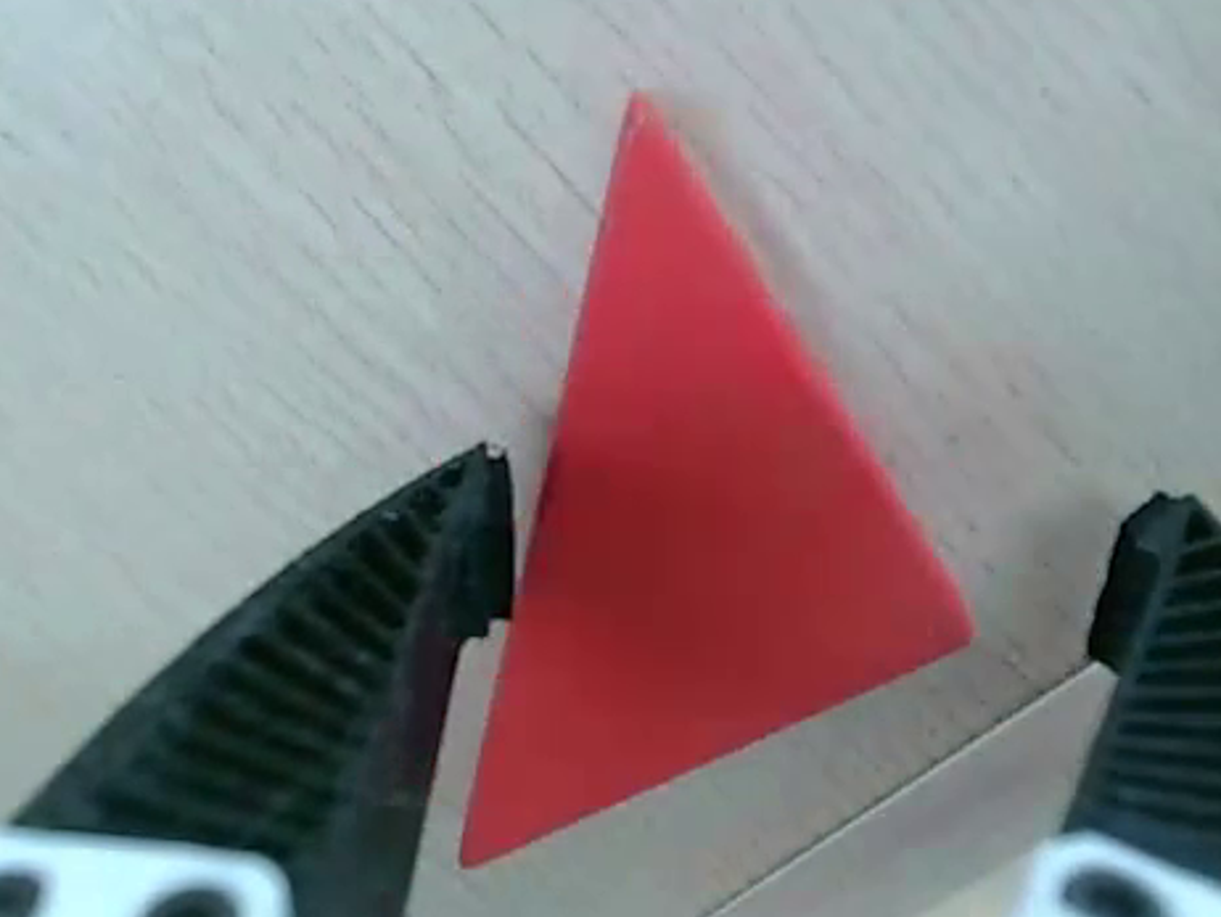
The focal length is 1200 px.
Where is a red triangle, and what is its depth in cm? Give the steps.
Pixel: (730, 577)
Opposite edges: (548, 480), (943, 569)
Size in pixels = √((943 − 548)² + (569 − 480)²) = 405 px
True size ≈ 4.4 cm
Depth = focal length × true size / size in pixels = 1200 × 4.4 / 405 = 13.0 cm
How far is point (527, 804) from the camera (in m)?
0.146
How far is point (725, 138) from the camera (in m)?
0.117
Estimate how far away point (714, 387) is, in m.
0.120
